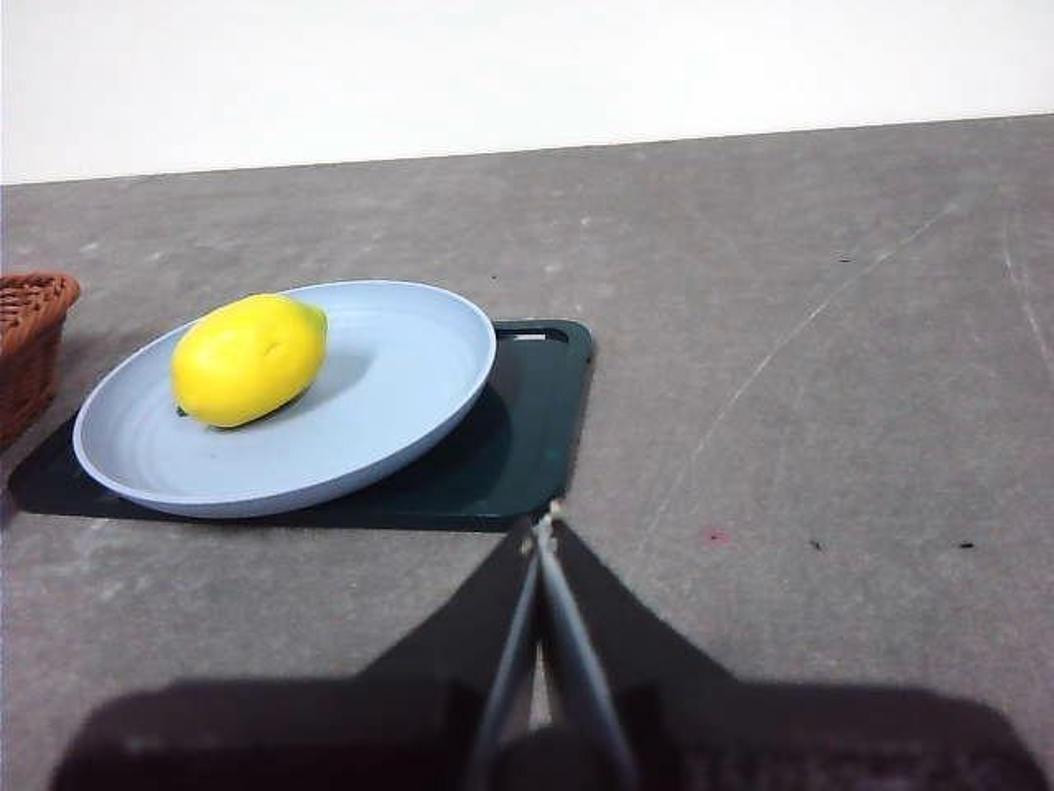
* **max dimension of the lemon:** 7.7 centimeters.
* **the black tray z distance from camera:** 32.8 centimeters.
* **more remote of the lemon and the wicker basket:** The wicker basket.
* **estimated width of the lemon:** 5.5 centimeters.
* **camera-to-plate distance:** 41.2 centimeters.
